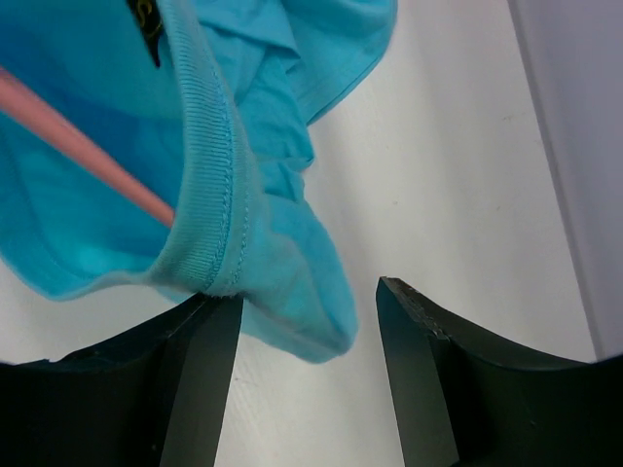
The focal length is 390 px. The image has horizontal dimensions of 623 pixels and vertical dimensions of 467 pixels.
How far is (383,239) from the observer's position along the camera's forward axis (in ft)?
1.190

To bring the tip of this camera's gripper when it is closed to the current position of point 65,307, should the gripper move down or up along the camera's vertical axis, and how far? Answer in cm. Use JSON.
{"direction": "down", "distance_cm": 3.3}

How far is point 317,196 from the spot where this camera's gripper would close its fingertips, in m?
0.199

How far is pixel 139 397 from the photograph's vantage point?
0.064 metres

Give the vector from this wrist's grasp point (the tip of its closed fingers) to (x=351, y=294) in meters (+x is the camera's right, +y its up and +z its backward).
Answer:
(0.039, -0.035, -0.195)

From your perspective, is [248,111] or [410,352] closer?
[410,352]

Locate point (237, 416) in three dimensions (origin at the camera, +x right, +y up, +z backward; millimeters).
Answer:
(-58, -151, -310)

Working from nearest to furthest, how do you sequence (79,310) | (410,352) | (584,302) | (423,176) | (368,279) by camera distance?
1. (410,352)
2. (79,310)
3. (368,279)
4. (423,176)
5. (584,302)

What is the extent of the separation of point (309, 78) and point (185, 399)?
12.03 inches

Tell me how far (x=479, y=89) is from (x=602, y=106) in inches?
5.38

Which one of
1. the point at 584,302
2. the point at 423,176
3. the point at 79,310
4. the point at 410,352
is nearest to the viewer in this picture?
the point at 410,352

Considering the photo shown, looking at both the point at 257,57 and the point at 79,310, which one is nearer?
the point at 79,310

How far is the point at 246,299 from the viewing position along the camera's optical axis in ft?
0.433

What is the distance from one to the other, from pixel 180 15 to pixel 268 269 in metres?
0.074

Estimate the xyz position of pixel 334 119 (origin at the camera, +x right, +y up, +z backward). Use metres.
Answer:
(0.024, 0.103, -0.349)

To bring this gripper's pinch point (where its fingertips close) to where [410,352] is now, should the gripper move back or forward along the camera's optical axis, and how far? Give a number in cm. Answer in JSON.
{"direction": "back", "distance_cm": 4.7}

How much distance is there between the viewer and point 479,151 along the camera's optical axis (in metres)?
0.407

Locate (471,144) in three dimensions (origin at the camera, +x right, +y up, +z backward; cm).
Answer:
(17.3, 9.3, -40.4)

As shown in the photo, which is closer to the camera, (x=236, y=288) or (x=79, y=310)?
(x=236, y=288)

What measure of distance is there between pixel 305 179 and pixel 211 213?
24.5cm

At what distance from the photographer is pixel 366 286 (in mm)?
355

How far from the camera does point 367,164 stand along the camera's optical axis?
35.9 centimetres

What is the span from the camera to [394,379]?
12.1cm

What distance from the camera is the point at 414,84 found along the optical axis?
0.380 metres

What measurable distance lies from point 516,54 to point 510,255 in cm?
22.7

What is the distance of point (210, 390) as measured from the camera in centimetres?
10.7

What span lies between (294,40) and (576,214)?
39.8 cm
